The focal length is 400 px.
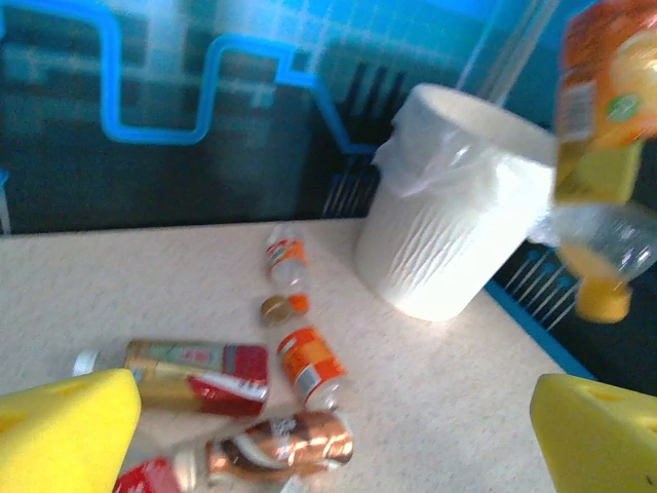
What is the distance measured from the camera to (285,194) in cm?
71.4

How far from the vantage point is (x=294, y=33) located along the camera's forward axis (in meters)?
0.537

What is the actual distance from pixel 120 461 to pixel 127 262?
50.6cm

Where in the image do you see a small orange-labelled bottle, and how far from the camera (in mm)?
(312, 364), 438 mm

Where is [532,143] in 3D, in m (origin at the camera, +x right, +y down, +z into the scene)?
(0.328, -0.165, 0.639)

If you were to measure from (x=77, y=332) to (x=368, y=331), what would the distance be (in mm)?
370

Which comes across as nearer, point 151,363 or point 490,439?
point 151,363

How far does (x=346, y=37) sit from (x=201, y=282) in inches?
16.15

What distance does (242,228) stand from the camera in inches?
26.82

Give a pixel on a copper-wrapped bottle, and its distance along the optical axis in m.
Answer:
(282, 447), 0.360 m

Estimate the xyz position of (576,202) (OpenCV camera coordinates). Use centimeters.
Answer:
(16.3, -2.8, 26.0)

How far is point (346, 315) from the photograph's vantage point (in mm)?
600

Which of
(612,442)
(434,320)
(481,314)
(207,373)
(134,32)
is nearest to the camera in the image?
(612,442)

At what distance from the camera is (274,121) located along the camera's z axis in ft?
1.998

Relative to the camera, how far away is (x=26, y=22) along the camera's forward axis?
39.3 cm

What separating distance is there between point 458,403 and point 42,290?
1.776 feet

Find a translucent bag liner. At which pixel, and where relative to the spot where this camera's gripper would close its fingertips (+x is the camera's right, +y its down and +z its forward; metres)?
[424,168], offset (0.122, -0.133, 0.418)

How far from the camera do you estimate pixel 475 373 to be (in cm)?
59.4

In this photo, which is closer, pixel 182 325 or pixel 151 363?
pixel 151 363

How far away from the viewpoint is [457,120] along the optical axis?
0.694 metres
